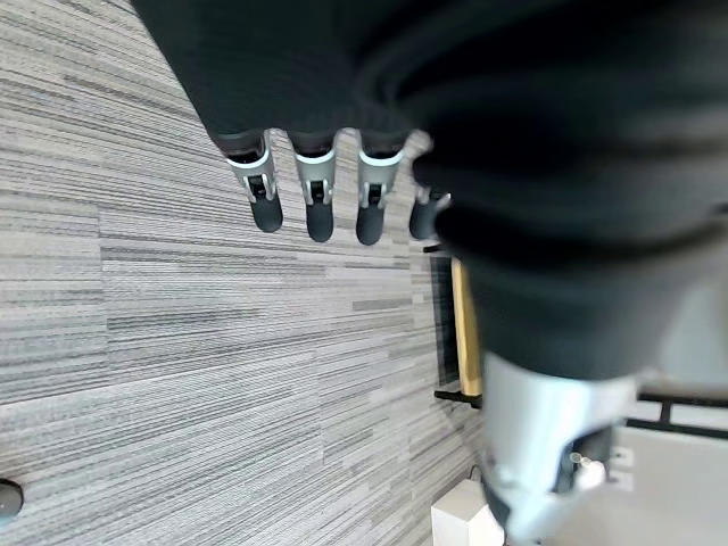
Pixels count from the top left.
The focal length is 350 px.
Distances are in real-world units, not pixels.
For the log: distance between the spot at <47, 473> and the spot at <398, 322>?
It's about 79.9cm.
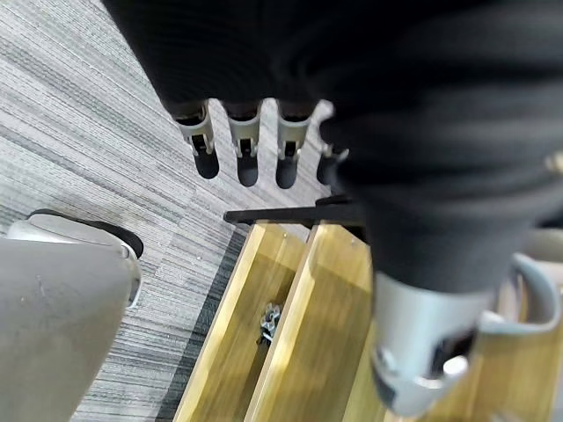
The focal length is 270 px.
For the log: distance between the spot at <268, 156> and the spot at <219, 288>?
It's about 34.2cm.
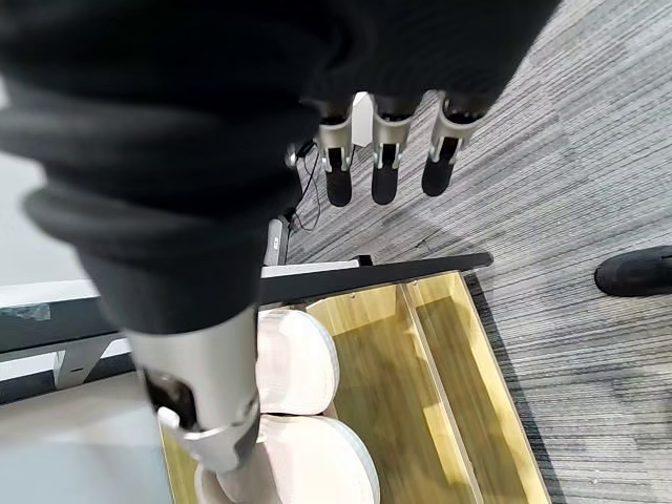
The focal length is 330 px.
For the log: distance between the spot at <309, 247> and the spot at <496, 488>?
It's about 64.8cm.
